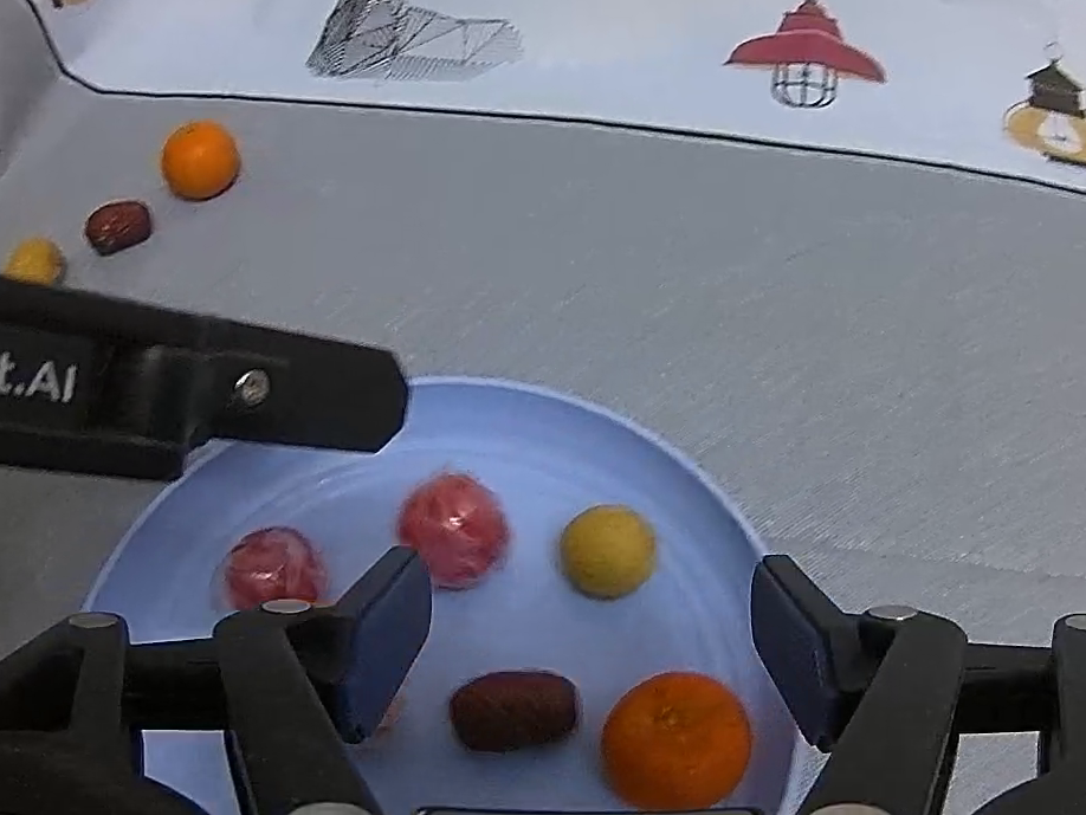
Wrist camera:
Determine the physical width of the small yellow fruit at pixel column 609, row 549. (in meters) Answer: 0.027 m
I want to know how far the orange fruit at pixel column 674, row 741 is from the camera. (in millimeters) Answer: 194 mm
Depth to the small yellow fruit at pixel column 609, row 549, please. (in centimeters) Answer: 24.0 cm
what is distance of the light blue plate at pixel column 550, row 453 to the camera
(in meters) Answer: 0.269 m
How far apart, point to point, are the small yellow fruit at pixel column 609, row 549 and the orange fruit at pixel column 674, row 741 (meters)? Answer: 0.061 m
